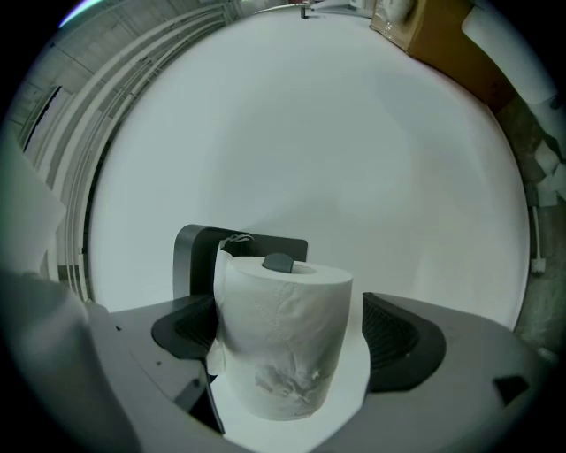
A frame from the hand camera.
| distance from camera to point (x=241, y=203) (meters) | 0.172 |
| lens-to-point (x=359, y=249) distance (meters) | 0.145 |
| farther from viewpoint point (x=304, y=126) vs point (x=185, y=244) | point (x=304, y=126) |
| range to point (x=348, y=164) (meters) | 0.151 |
